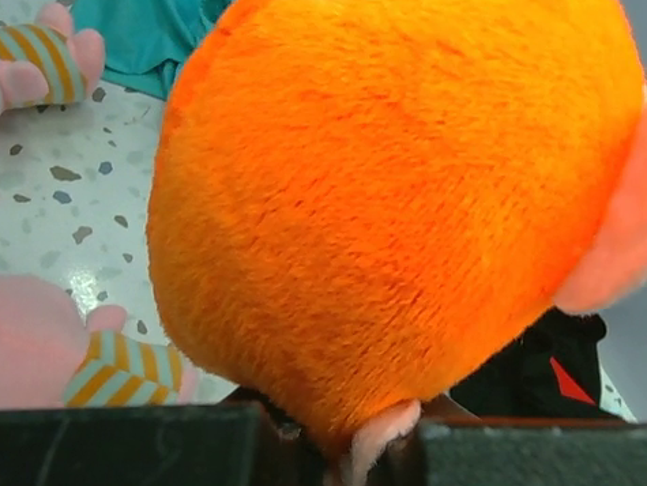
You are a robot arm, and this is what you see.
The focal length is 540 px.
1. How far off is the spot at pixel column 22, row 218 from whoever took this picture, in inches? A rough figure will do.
Approximately 18 in
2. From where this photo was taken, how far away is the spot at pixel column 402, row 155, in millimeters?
Approximately 72 mm
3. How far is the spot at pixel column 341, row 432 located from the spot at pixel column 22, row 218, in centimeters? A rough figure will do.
Approximately 46 cm
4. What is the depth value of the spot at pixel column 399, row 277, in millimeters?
Approximately 72 mm
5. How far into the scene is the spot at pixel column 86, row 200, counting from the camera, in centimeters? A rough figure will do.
Approximately 49 cm
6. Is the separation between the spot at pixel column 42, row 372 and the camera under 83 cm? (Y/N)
Y
